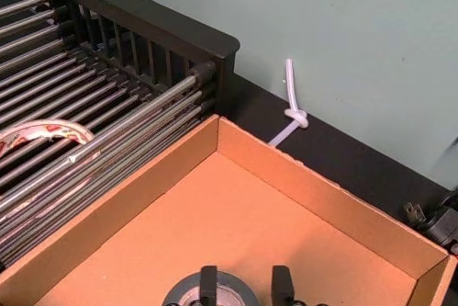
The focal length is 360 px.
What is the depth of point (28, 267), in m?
0.206
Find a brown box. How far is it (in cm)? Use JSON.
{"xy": [223, 200], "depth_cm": 29.0}
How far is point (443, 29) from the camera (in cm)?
25.9
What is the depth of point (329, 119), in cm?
36.8
